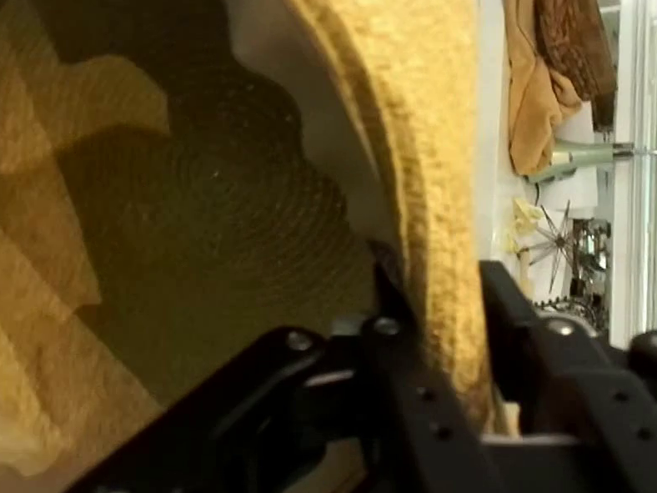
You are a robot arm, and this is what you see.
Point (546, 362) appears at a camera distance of 0.12 m.
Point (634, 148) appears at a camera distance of 1.48 m.
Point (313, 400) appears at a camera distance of 0.12 m.
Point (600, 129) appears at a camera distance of 1.51 m.
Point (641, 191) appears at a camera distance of 1.50 m.
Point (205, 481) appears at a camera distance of 0.09 m.
